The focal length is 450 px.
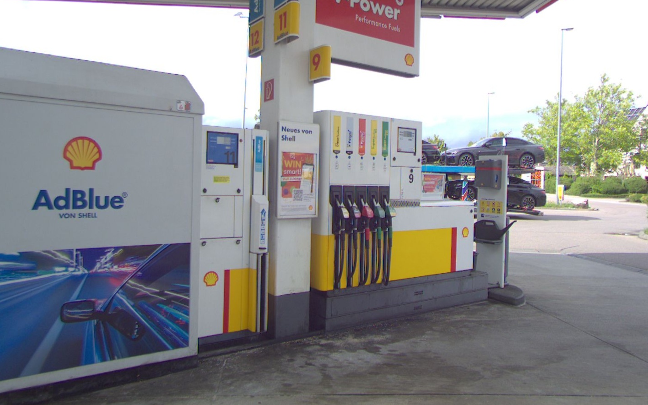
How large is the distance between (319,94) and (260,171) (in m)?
0.94

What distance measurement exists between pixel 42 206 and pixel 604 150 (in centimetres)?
6779

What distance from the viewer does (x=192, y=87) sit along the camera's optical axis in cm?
346

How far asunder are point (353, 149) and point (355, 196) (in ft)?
1.52

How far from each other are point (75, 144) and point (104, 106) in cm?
33

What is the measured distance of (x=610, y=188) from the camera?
51794 mm

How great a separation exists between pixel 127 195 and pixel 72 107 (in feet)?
2.28

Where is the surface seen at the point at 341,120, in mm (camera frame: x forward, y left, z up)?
(4506, -169, 793)

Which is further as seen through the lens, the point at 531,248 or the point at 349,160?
the point at 531,248

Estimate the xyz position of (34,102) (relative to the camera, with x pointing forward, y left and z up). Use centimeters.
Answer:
(286, 192, 64)

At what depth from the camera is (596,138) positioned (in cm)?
6157

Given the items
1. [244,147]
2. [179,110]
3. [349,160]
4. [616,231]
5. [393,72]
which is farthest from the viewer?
[616,231]

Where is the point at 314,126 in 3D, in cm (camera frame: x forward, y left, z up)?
(441, 10, 73)

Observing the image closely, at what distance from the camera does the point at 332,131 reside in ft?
14.6

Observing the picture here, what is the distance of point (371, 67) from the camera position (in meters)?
5.08

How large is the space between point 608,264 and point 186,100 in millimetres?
9294

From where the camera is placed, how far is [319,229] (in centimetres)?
446

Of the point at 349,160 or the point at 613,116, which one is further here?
the point at 613,116

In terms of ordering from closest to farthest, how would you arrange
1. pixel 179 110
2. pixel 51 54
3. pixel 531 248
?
pixel 51 54
pixel 179 110
pixel 531 248

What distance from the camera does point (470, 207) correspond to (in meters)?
5.87

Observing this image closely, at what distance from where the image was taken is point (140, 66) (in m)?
3.30

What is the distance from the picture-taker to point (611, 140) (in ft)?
194

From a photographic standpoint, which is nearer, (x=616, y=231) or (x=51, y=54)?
(x=51, y=54)
